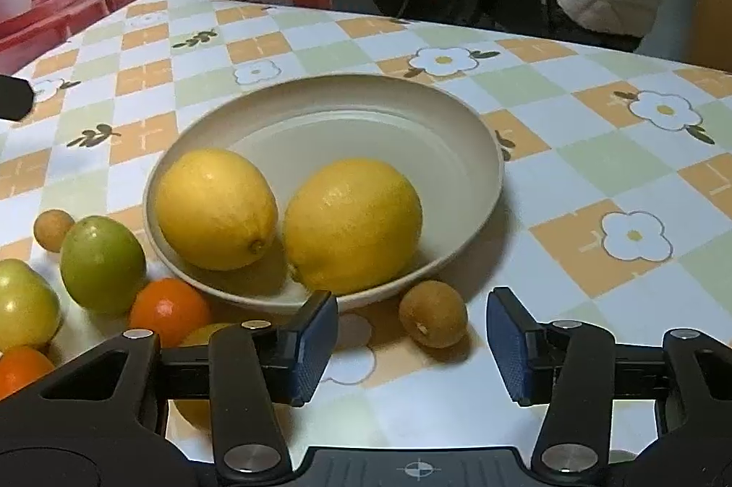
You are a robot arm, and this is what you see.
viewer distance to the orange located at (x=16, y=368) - 174 millimeters.
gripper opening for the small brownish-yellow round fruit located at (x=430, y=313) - 27 millimeters.
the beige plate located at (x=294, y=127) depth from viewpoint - 347 millimeters.
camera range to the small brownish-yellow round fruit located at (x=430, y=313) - 210 millimeters.
